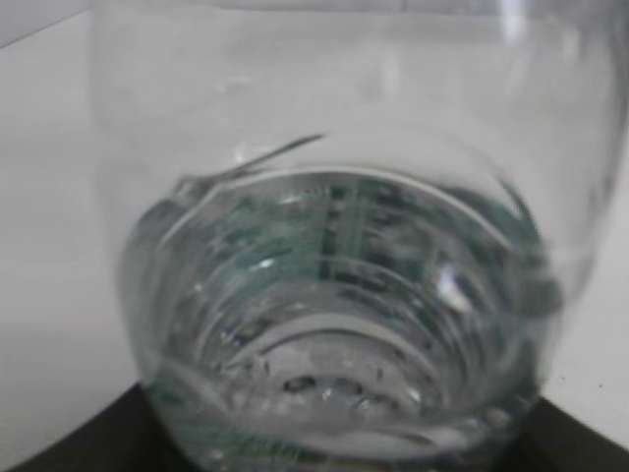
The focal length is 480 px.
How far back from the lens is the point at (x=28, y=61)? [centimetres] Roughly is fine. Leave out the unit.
42

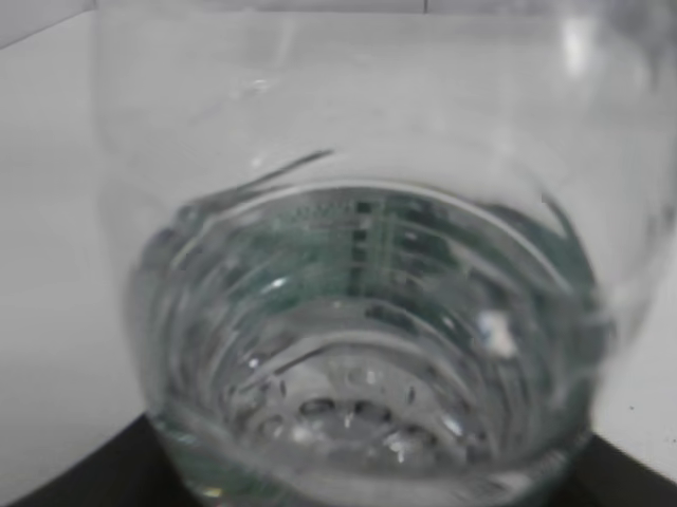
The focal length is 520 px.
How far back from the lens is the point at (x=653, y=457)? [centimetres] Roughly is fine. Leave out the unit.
15

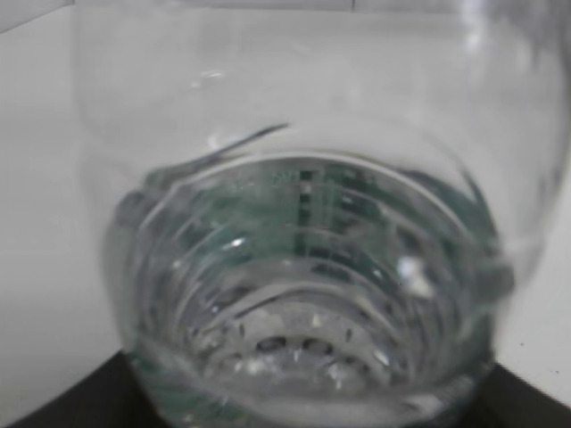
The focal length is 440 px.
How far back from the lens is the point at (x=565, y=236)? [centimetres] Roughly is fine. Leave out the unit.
22

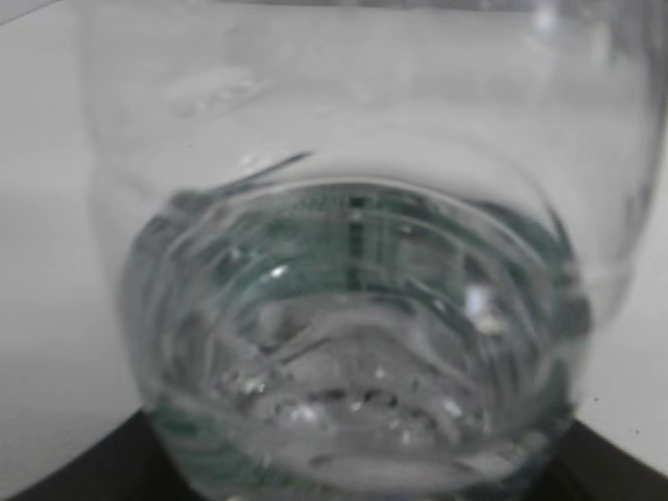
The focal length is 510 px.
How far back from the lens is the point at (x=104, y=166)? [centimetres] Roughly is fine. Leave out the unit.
29

